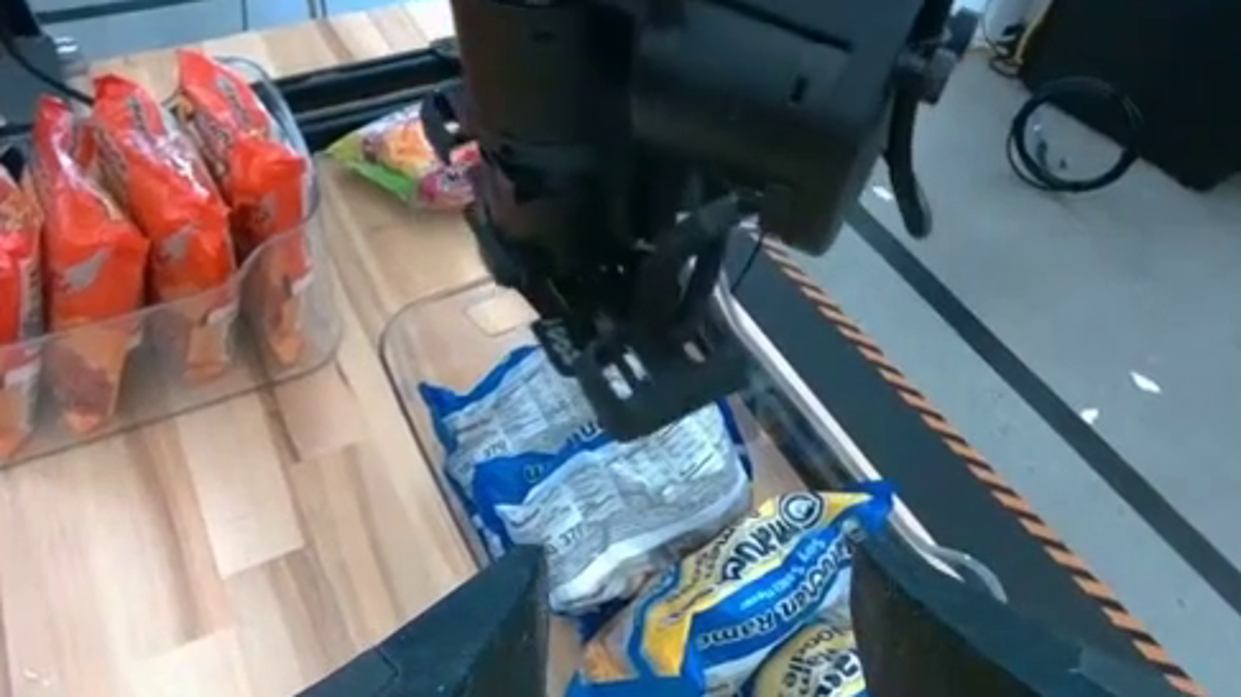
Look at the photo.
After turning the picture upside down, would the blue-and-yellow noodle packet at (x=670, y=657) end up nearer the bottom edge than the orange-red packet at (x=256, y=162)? no
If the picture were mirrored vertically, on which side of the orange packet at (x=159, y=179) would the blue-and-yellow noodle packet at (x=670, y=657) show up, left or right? right
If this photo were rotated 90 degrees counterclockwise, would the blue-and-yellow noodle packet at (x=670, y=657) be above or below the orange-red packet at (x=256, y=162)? above
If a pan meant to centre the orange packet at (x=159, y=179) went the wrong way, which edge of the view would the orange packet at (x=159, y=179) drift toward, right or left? left
